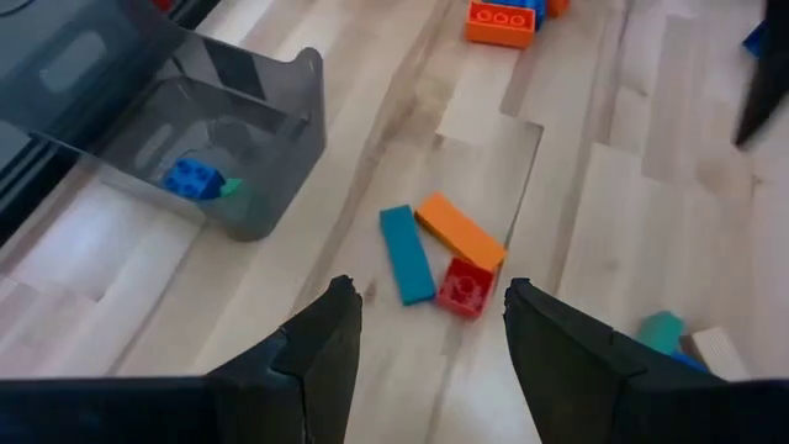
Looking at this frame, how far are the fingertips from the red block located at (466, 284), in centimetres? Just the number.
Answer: 17.3
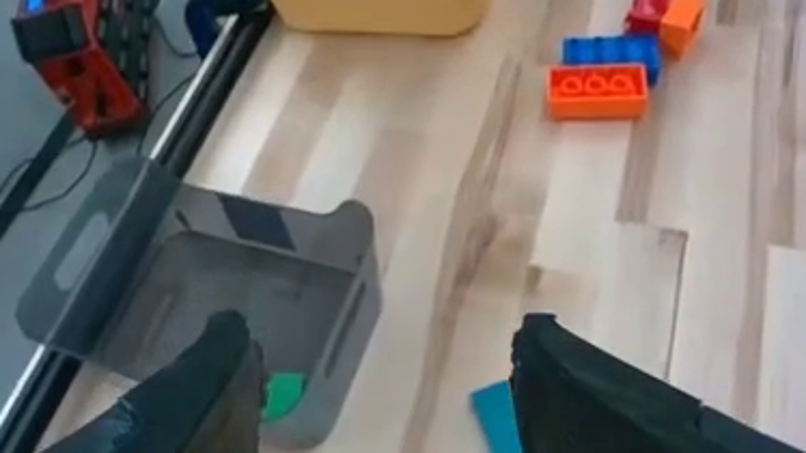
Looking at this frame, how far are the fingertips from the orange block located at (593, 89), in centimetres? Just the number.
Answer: 43.1
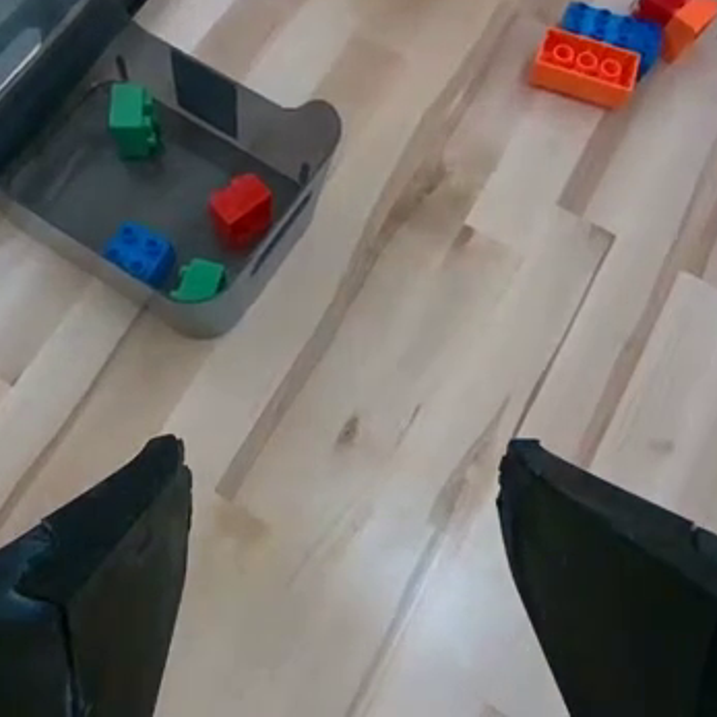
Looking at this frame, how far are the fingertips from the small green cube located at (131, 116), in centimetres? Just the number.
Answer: 35.1
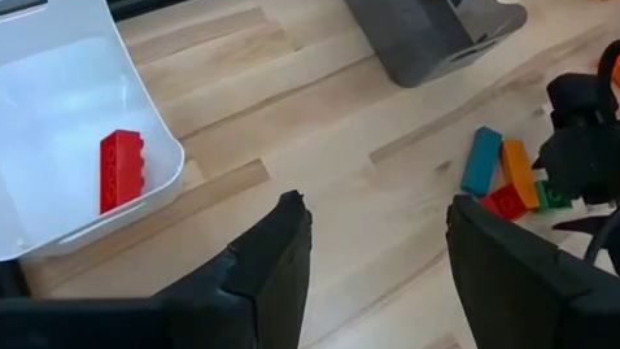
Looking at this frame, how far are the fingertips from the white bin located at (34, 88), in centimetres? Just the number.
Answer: 38.5
